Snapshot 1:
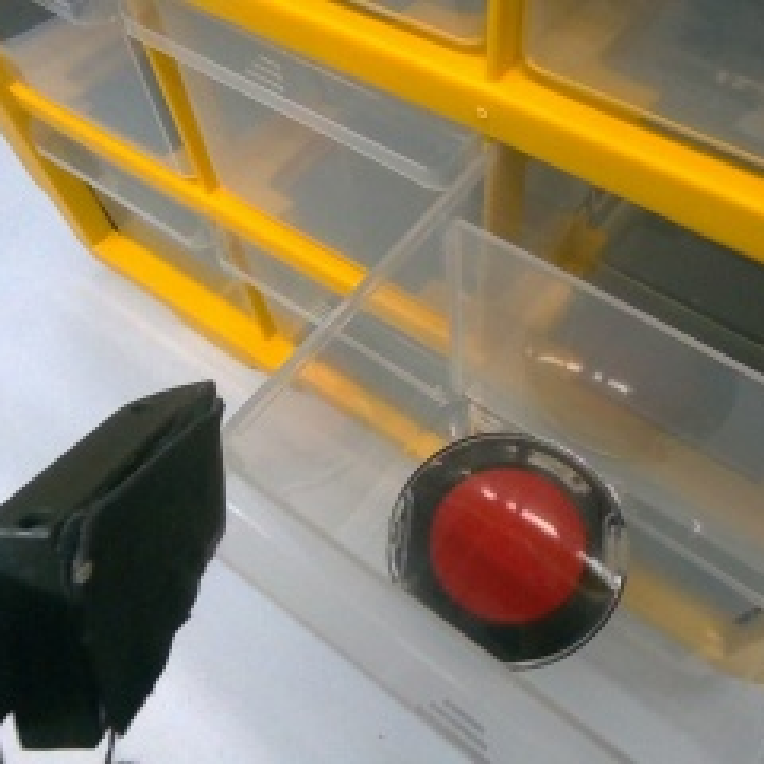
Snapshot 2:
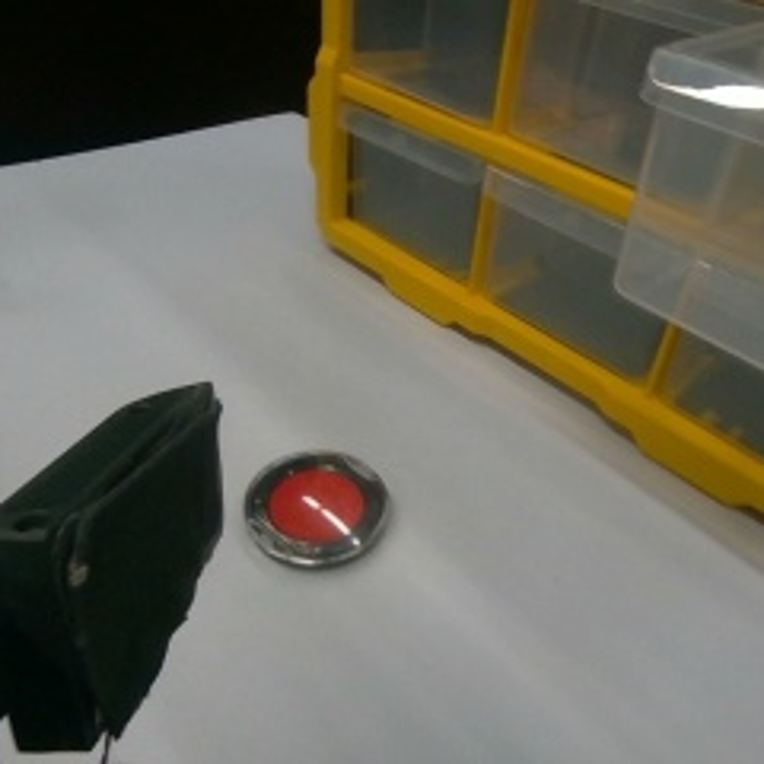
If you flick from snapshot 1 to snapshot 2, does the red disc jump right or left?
left

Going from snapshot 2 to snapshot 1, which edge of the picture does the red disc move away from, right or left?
left

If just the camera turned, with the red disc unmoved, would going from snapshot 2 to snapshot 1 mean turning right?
no

